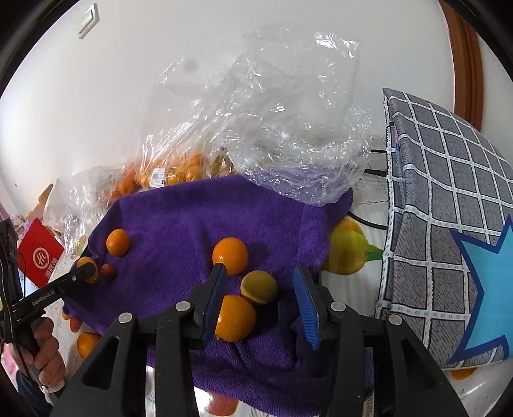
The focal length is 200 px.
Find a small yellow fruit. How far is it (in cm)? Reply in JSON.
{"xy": [259, 287], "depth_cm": 13.3}
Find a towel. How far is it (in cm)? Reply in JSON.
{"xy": [273, 371], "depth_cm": 10.2}
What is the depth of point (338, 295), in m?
0.140
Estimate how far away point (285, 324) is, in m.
0.123
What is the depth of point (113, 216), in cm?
27.1
